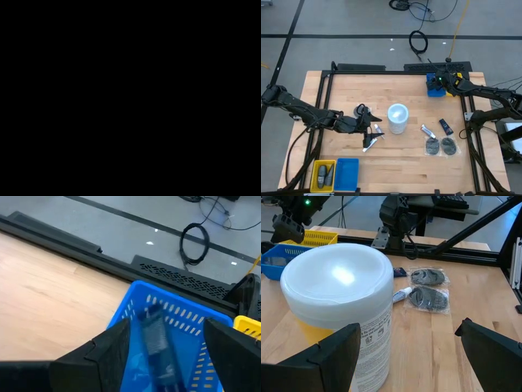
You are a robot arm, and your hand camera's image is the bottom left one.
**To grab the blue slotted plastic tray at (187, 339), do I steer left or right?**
right

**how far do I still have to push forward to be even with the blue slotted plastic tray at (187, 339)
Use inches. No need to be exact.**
3

